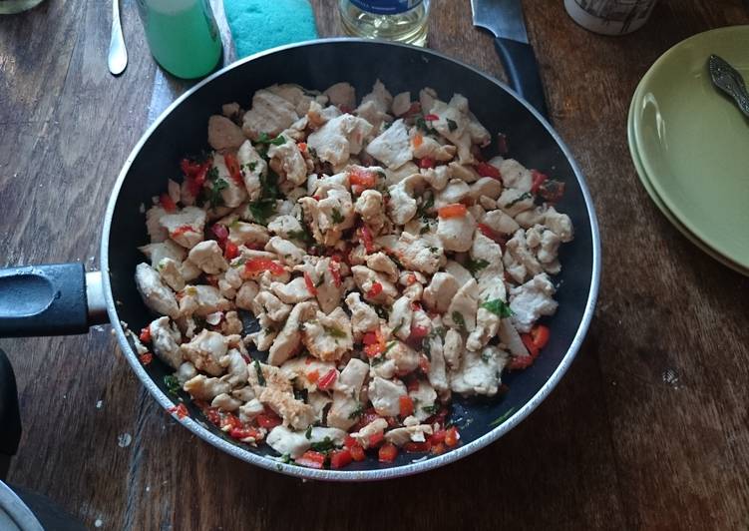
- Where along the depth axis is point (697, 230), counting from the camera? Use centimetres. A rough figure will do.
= 59
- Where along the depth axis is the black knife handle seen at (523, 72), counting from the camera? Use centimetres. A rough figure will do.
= 64
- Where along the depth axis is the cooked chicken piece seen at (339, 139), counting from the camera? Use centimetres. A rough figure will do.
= 61
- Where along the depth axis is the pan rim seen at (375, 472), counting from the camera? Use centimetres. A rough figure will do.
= 50
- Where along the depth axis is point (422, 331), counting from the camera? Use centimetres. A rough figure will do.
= 57
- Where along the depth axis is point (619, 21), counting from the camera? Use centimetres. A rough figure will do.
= 68
